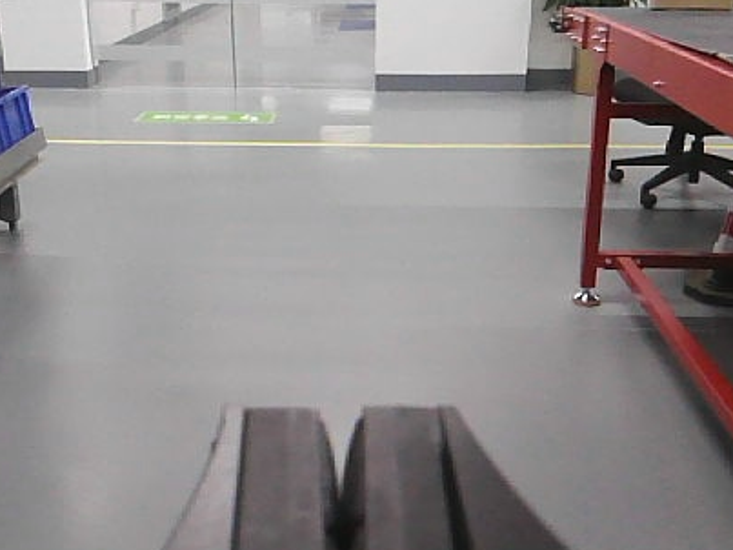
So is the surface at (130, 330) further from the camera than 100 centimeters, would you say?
yes

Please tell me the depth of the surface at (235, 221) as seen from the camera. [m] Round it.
3.22 meters

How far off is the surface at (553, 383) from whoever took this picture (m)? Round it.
2.11 meters

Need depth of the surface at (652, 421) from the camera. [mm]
1962 millimeters

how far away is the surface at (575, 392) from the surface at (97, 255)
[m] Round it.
1.59 meters

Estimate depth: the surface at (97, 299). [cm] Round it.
255 centimeters

